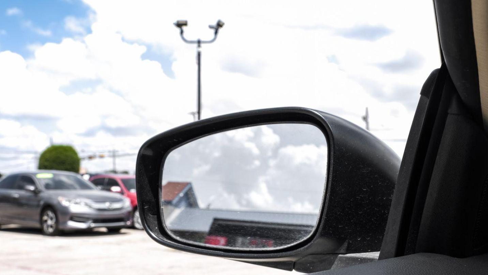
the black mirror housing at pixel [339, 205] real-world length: 25.0 centimeters
